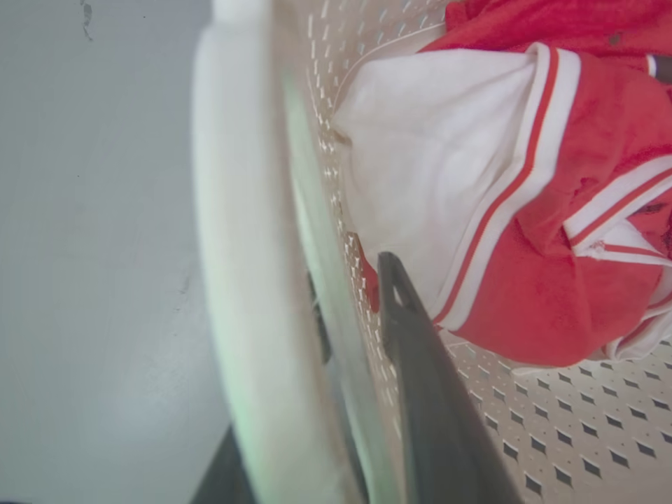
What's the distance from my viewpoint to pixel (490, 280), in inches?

7.4 inches

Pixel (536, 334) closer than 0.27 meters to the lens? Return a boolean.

true

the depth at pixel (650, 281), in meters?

0.182 meters

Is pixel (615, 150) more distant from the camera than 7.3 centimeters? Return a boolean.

true

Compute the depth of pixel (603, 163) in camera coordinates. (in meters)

0.161 meters

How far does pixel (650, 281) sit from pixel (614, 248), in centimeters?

3.0 centimeters

